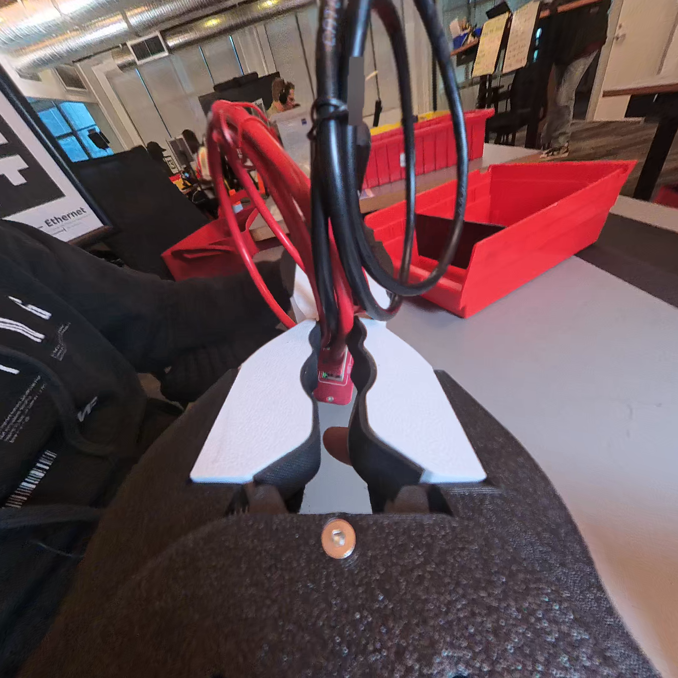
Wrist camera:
Which lies at a shorter distance from the camera: point (325, 401) or point (513, 350)?
point (325, 401)
Point (447, 378) — depth, in centimeters?
9.1
Between point (325, 401) and point (655, 105), how far is it, in centimeters?
235.9
Please report the distance between the lens and point (655, 105). I need it in centimeters.
142.2
quick check: point (271, 219) or point (259, 322) closer to cam?
point (271, 219)
What is the distance between the camera and point (131, 21), in centimeters?
396.0
What distance separates point (513, 350) from point (259, 322), in centimeters?
32.8
